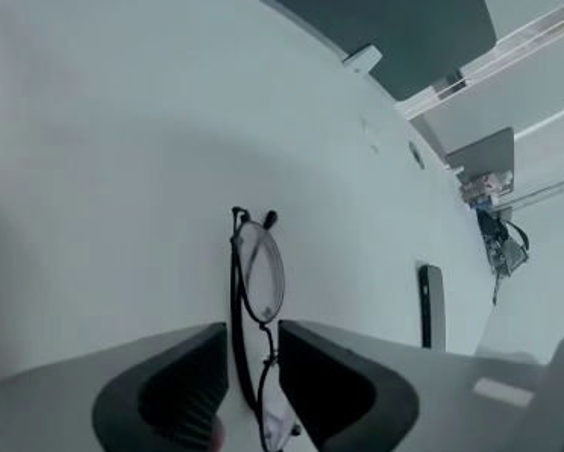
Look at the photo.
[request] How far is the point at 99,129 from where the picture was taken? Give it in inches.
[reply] Around 3 in.
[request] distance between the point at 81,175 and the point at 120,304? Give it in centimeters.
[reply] ~6 cm
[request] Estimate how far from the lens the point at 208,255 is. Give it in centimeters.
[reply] Roughly 11 cm from the viewpoint.
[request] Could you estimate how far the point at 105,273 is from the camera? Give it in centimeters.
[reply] Its depth is about 8 cm.
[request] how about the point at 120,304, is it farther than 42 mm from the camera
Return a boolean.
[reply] True
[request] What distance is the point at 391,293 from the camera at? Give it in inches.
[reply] Looks like 9 in.
